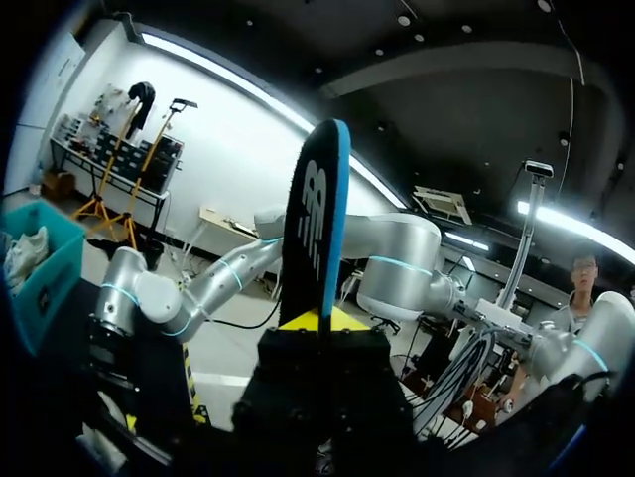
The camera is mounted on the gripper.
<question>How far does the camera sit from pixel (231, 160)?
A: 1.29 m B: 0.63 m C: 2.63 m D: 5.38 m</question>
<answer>C</answer>
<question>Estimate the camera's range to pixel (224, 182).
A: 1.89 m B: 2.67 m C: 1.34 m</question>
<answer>B</answer>
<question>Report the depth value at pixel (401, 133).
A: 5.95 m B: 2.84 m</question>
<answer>B</answer>
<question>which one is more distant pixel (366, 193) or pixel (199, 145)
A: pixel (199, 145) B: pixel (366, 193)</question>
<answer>B</answer>
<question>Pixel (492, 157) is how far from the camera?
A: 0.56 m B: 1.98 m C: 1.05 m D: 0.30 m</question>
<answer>B</answer>
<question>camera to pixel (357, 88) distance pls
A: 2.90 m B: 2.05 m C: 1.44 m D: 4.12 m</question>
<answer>B</answer>
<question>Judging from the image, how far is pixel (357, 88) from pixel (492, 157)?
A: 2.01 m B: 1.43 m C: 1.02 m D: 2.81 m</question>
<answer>A</answer>
